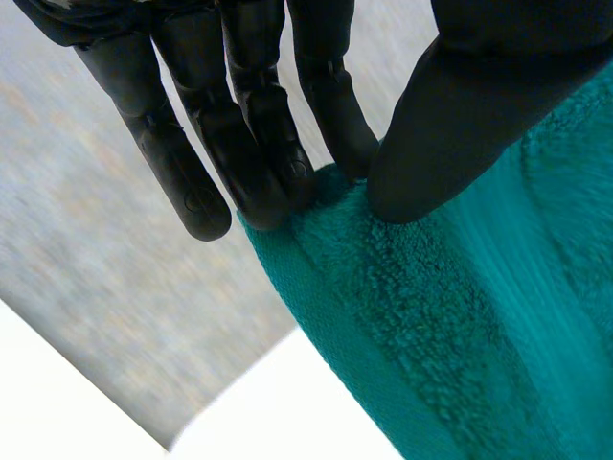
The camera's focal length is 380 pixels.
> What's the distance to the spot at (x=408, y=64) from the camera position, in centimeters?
73.5 cm.
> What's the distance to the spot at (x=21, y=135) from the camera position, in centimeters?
57.6 cm.
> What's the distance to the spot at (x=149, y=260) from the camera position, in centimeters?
64.3 cm.
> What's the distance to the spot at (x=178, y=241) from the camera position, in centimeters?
65.2 cm.
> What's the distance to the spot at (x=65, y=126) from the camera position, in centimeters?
59.0 cm.
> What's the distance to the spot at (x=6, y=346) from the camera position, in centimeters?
53.7 cm.
